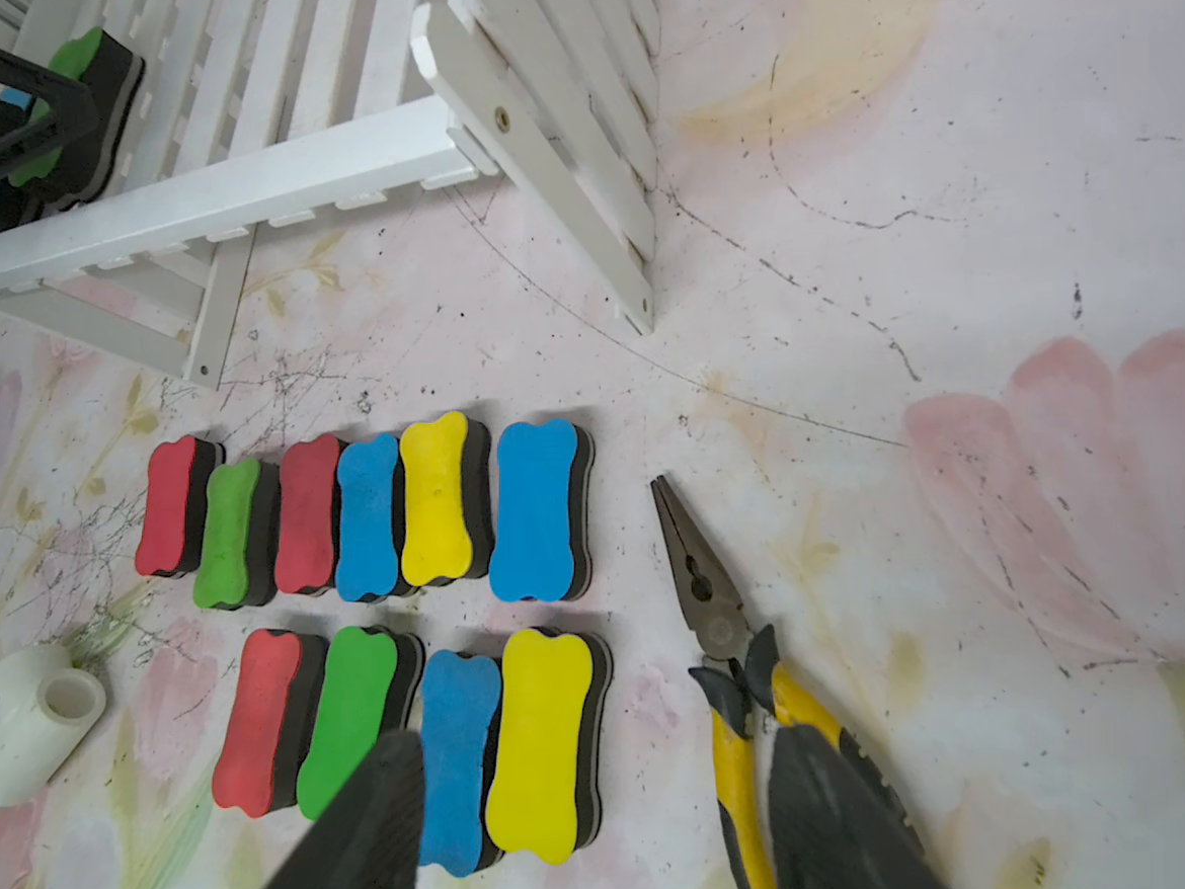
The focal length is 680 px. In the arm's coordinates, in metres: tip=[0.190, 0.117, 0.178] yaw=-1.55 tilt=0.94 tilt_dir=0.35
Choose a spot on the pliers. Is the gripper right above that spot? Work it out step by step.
Pliers: pixel (743, 674)
Spot straight below the gripper: (786, 721)
Gap right in the image: about -0.011 m
Gap up in the image: about 0.013 m
Image right, in the arm's axes = (cos(yaw), sin(yaw)) = (cos(-1.55), sin(-1.55)) = (0.021, -1.000)
Image up, in the arm's axes = (-sin(yaw), cos(yaw)) = (1.000, 0.021)
Move = gap right * image right + gap up * image up = -0.011 * (0.021, -1.000) + 0.013 * (1.000, 0.021) = (0.013, 0.011) m
Goal = tip + move = (0.190, 0.117) + (0.013, 0.011) = (0.203, 0.128) m
Length of the move = sqrt(0.013^2 + 0.011^2) = 0.017 m
Lined up (within 0.02 m)? 0.017 < 0.02, so yes
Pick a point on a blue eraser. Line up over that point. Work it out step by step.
Blue eraser: pixel (460, 678)
Spot straight below the gripper: (786, 721)
Gap right in the image: about -0.124 m
Gap up in the image: about 0.013 m
Image right, in the arm's axes = (cos(yaw), sin(yaw)) = (cos(-1.55), sin(-1.55)) = (0.021, -1.000)
Image up, in the arm's axes = (-sin(yaw), cos(yaw)) = (1.000, 0.021)
Move = gap right * image right + gap up * image up = -0.124 * (0.021, -1.000) + 0.013 * (1.000, 0.021) = (0.010, 0.124) m
Goal = tip + move = (0.190, 0.117) + (0.010, 0.124) = (0.200, 0.241) m
Length of the move = sqrt(0.010^2 + 0.124^2) = 0.124 m
Lined up to begin with (within 0.02 m)? 0.124 >= 0.02, so no
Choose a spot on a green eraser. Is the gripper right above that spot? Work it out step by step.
Green eraser: pixel (244, 488)
Spot straight below the gripper: (786, 721)
Gap right in the image: about -0.265 m
Gap up in the image: about 0.099 m
Image right, in the arm's axes = (cos(yaw), sin(yaw)) = (cos(-1.55), sin(-1.55)) = (0.021, -1.000)
Image up, in the arm's axes = (-sin(yaw), cos(yaw)) = (1.000, 0.021)
Move = gap right * image right + gap up * image up = -0.265 * (0.021, -1.000) + 0.099 * (1.000, 0.021) = (0.093, 0.267) m
Goal = tip + move = (0.190, 0.117) + (0.093, 0.267) = (0.283, 0.384) m
Length of the move = sqrt(0.093^2 + 0.267^2) = 0.283 m
Lined up (within 0.02 m)? 0.283 >= 0.02, so no
